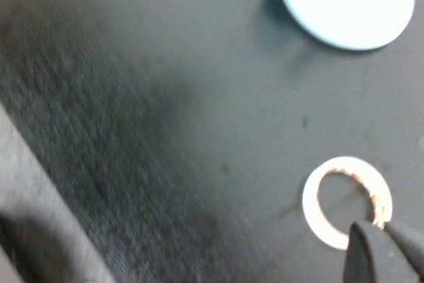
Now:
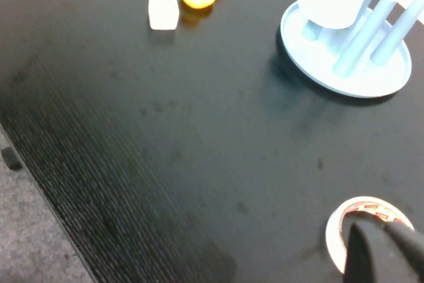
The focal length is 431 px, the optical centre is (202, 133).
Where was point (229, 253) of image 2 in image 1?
[212, 213]
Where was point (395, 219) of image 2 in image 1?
[371, 178]
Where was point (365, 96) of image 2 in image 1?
[356, 48]
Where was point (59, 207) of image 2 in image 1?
[53, 171]
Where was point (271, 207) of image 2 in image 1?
[254, 167]
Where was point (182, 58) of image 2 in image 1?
[172, 5]
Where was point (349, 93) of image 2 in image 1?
[340, 45]
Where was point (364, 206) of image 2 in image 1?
[343, 167]
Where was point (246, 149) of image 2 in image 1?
[233, 108]
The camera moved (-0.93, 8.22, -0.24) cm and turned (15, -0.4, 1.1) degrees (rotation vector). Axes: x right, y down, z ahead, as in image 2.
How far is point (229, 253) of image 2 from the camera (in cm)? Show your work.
Same point in image 1: (212, 213)
Lens distortion: small
Without the rotation = (212, 213) rotated by (-15, 0.4, -1.1) degrees = (219, 338)
Shift in y = 338 - 253 = 85 px
Pixels from centre = 338 - 133 = 205 px
Depth = (focal length * move down - pixels from centre * move ahead) / shift = (431 * 8.22 - 205 * (-0.24)) / 85 = (3542.82 - (-49.2)) / 85 = 3592.02 / 85 = 42.3 cm
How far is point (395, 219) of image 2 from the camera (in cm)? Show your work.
Same point in image 1: (371, 178)
Lens distortion: small
Without the rotation = (371, 178) rotated by (-15, 0.4, -1.1) degrees = (387, 295)
Shift in y = 295 - 219 = 76 px
Pixels from centre = 295 - 133 = 162 px
Depth = (focal length * move down - pixels from centre * move ahead) / shift = (431 * 8.22 - 162 * (-0.24)) / 76 = (3542.82 - (-38.88)) / 76 = 3581.7 / 76 = 47.1 cm
